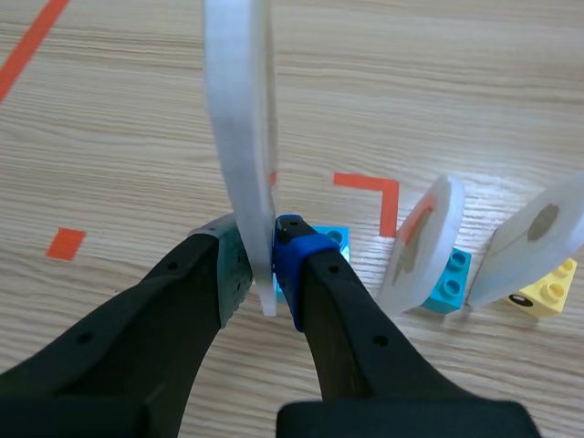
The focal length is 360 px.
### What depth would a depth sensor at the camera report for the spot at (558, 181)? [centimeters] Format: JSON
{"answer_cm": 23.0}

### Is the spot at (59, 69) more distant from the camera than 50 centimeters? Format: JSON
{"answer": false}

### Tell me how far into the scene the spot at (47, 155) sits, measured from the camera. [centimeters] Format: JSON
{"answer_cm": 25.3}

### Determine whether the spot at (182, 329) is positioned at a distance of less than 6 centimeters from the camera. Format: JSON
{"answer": false}

